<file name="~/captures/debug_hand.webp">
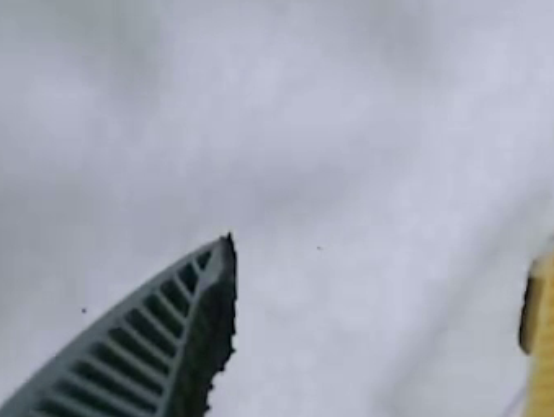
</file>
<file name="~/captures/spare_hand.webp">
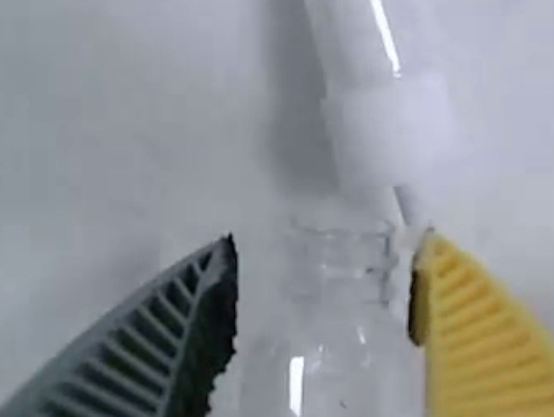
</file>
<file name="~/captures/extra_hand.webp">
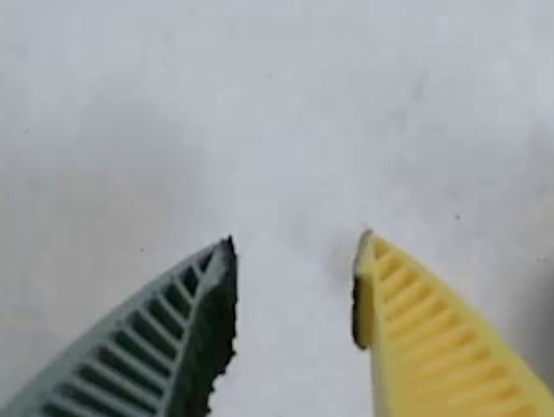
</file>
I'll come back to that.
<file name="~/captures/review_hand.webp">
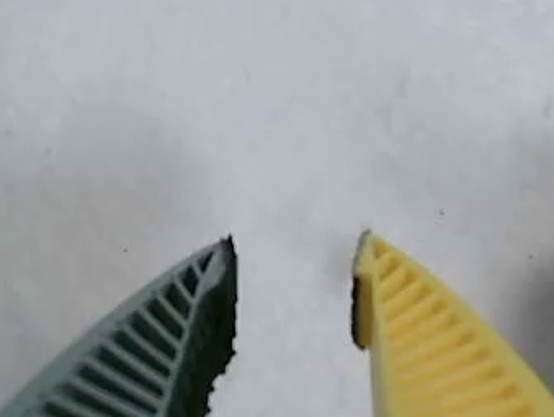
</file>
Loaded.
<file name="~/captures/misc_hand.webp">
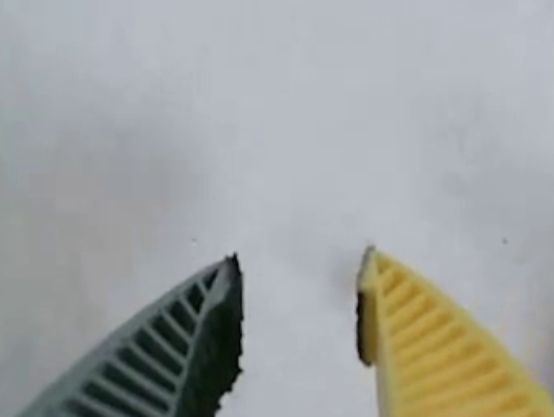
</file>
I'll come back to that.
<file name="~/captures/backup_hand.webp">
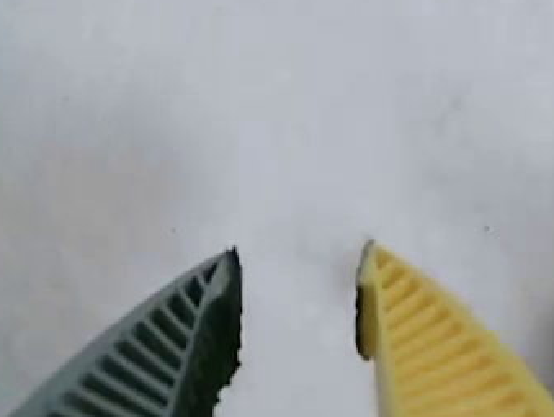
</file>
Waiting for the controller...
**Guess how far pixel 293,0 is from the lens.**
Roughly 20.3 centimetres.

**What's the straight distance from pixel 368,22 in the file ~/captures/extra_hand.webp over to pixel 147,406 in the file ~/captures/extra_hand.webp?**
Roughly 14.2 centimetres.

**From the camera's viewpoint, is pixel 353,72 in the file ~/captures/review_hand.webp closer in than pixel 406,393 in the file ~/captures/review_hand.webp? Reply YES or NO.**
NO.

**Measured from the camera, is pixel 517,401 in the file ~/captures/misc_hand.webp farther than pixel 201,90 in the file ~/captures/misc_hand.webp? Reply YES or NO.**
NO.

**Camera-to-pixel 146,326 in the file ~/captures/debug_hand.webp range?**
Roughly 10.4 centimetres.

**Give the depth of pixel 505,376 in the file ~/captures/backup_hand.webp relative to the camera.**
Roughly 10.7 centimetres.

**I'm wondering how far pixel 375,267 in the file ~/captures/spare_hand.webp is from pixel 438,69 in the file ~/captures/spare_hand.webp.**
Roughly 4.1 centimetres.

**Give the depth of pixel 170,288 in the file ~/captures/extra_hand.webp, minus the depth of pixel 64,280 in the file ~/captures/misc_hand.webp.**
-6.8 centimetres.

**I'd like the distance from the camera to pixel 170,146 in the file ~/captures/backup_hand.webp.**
Roughly 19.3 centimetres.

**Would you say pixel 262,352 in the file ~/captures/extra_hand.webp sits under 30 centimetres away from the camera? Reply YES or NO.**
YES.

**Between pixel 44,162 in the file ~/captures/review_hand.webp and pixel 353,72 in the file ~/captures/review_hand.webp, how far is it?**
Roughly 8.7 centimetres.

